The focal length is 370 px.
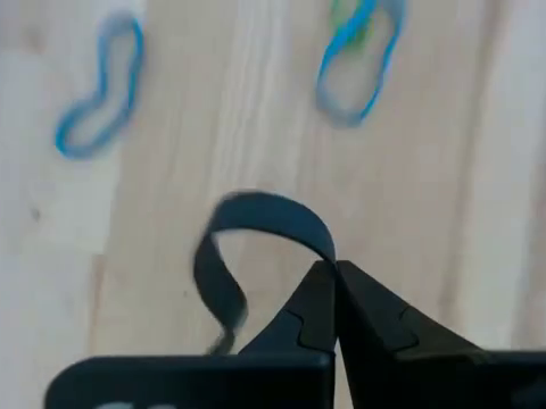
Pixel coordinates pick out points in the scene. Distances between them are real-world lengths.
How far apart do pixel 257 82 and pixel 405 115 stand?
0.083 metres

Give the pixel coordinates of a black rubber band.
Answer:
[258, 216]

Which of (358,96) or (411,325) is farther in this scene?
(358,96)

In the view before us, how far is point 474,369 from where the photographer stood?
3.4 cm

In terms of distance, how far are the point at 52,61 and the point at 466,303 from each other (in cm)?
25.5

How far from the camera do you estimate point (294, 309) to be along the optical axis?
7.4 cm

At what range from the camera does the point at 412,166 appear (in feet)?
0.657

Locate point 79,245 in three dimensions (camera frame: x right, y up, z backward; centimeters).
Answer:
(-9.7, -2.1, -19.1)

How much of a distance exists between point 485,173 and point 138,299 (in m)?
0.202

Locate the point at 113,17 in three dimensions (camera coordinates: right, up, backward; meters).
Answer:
(-0.081, 0.095, -0.191)

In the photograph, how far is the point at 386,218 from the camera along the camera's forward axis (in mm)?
199

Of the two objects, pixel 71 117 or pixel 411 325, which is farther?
pixel 71 117

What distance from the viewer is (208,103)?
0.637 feet

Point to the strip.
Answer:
(320, 245)

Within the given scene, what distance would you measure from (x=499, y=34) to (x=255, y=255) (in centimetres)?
18.7

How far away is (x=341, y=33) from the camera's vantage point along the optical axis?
0.650 feet

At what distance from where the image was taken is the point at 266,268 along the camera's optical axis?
0.196 metres

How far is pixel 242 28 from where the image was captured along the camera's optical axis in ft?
0.641

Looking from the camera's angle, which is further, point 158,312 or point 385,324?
point 158,312
